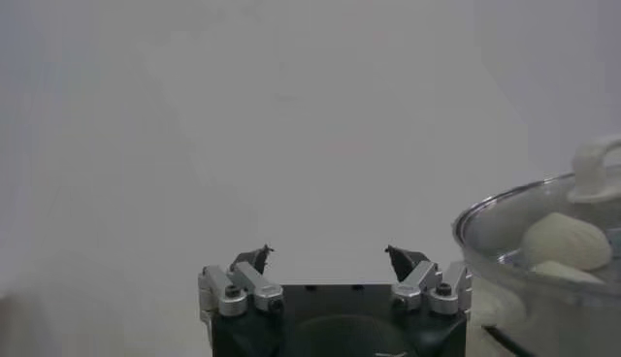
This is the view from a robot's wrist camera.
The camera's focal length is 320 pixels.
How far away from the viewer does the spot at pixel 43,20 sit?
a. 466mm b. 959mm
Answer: a.
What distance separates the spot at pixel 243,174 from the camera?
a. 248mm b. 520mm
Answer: b.
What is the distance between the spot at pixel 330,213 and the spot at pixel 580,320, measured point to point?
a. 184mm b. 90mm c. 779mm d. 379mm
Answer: d.
